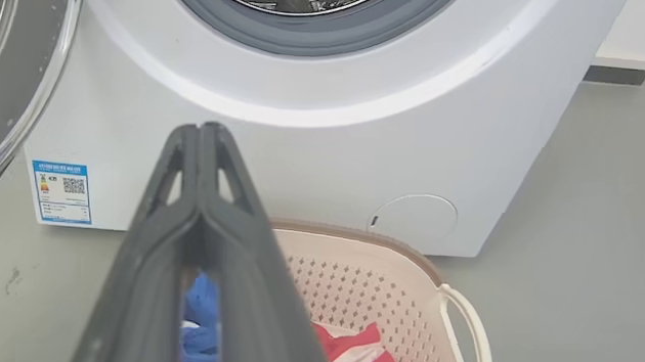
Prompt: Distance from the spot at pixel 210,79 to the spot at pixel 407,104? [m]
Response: approximately 0.22 metres

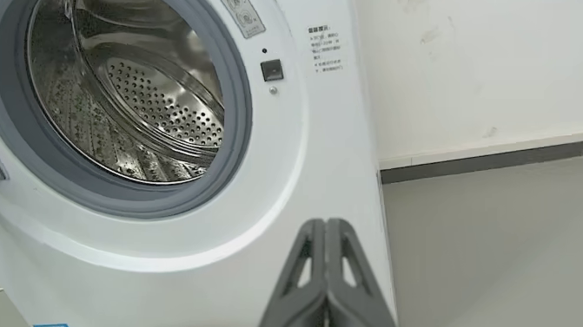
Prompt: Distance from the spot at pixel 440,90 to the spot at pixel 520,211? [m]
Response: approximately 0.34 metres

